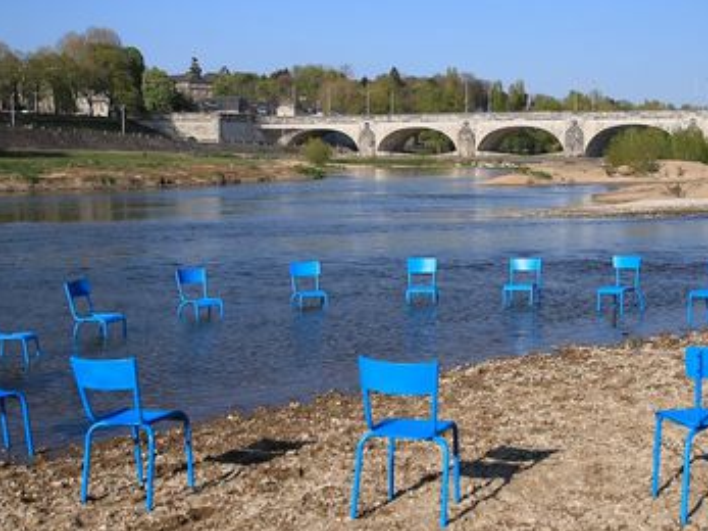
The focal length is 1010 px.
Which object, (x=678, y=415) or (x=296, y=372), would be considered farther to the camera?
(x=296, y=372)

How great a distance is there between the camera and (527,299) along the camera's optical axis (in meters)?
21.6

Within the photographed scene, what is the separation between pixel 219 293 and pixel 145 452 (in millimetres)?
13353

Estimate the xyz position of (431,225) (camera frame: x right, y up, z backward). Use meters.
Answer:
(3.42, 1.75, -44.26)

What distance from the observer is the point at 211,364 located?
50.2ft

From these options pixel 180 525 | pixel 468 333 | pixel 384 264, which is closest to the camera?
pixel 180 525

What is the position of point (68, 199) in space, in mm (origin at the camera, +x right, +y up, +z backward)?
(-17369, 4043, -63454)

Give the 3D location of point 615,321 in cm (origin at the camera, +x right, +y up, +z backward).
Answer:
(483, -104, -1830)

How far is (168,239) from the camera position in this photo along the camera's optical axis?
38.5 metres

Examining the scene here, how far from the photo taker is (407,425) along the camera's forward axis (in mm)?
8117

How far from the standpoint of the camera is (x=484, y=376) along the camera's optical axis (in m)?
13.0

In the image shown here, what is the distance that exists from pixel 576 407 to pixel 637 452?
71.5 inches

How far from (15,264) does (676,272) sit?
18.8 m

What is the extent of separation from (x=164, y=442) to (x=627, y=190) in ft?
190

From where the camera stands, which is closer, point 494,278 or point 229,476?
point 229,476

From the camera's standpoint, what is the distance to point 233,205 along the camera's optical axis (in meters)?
59.8

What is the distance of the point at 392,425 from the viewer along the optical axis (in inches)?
321

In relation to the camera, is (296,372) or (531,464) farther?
(296,372)

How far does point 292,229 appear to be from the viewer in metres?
43.1

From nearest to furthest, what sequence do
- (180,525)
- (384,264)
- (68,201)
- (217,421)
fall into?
(180,525), (217,421), (384,264), (68,201)

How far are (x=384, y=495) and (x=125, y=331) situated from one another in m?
10.7

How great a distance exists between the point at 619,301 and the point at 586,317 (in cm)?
108

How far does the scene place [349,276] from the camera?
26553mm
